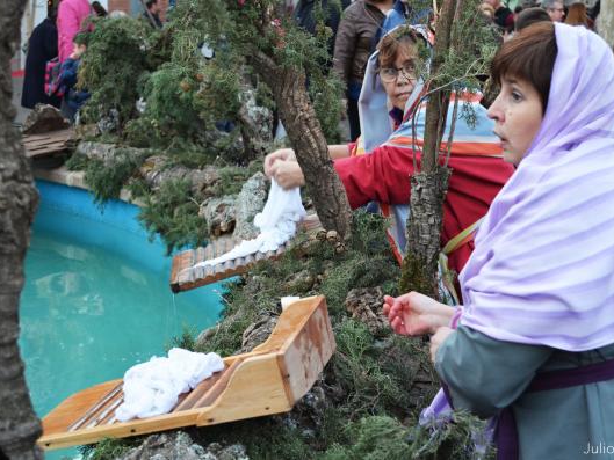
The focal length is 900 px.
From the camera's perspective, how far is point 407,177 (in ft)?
12.7

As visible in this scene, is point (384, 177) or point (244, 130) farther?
point (244, 130)

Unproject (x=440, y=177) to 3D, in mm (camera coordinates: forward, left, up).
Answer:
(3439, -513, 201)

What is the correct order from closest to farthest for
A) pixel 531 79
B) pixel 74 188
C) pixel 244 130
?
pixel 531 79 < pixel 244 130 < pixel 74 188

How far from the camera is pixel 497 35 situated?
11.8 feet

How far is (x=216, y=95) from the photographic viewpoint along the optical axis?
7221 mm

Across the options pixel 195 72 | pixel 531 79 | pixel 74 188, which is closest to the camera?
pixel 531 79

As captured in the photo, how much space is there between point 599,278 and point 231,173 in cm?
548

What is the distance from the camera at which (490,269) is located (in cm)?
201

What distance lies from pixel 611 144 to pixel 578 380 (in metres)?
0.54

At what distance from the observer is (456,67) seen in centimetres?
326

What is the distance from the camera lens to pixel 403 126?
3911 millimetres

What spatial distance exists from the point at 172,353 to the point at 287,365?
23.1 inches

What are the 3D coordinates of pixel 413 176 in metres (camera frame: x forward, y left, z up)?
(3.46, -0.41, 0.21)

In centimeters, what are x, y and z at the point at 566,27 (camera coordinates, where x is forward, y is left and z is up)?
(213, -62, 48)

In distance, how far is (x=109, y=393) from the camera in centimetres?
322

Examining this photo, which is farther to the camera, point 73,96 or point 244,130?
point 73,96

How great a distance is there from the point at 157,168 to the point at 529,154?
6.21m

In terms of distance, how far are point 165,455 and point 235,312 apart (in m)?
1.74

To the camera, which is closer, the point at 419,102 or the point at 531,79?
the point at 531,79

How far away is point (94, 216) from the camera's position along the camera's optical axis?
898 centimetres

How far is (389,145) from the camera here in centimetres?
392

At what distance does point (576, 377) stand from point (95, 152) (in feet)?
24.6
